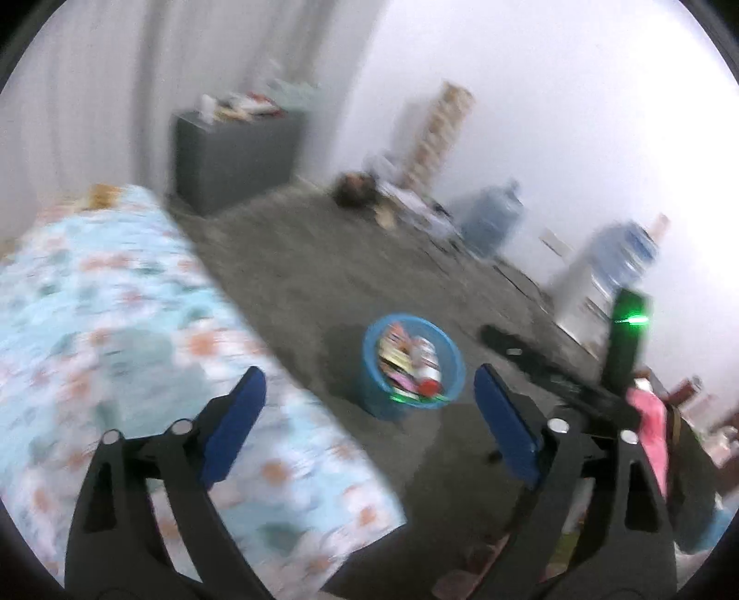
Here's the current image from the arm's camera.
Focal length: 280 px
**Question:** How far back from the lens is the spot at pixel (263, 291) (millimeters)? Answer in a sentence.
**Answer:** Seen from the camera, the spot at pixel (263, 291) lies at a depth of 908 millimeters.

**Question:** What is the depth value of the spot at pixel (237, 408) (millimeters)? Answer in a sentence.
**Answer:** The spot at pixel (237, 408) sits 83 millimeters from the camera.

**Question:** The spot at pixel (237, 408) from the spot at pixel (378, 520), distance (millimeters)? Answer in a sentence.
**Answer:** The vector from the spot at pixel (237, 408) to the spot at pixel (378, 520) has a length of 192 millimeters.

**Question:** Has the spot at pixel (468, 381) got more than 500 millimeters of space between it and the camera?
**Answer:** Yes

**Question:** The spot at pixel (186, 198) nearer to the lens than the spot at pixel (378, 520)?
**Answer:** No

